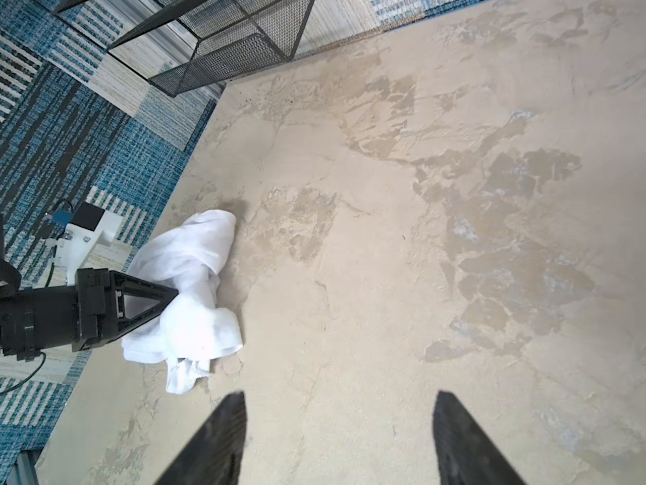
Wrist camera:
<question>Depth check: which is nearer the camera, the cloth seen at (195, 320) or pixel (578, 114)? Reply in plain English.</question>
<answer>From the camera's viewpoint, the closer of the cloth seen at (195, 320) and pixel (578, 114) is pixel (578, 114).</answer>
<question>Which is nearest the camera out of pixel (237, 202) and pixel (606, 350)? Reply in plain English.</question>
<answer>For pixel (237, 202) versus pixel (606, 350), closer to the camera is pixel (606, 350).</answer>
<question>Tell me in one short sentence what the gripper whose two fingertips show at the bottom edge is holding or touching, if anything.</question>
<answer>It is not holding anything; its fingers are open and empty.</answer>
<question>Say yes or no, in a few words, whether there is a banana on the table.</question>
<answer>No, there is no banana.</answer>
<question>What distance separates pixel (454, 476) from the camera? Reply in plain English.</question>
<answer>The distance between the camera and pixel (454, 476) comes out to 8.2 cm.</answer>
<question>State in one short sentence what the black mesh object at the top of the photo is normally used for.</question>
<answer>It is normally used for holding or organizing items.</answer>
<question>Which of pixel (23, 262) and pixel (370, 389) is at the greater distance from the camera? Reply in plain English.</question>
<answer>Measured from the camera, the farther of pixel (23, 262) and pixel (370, 389) is pixel (23, 262).</answer>
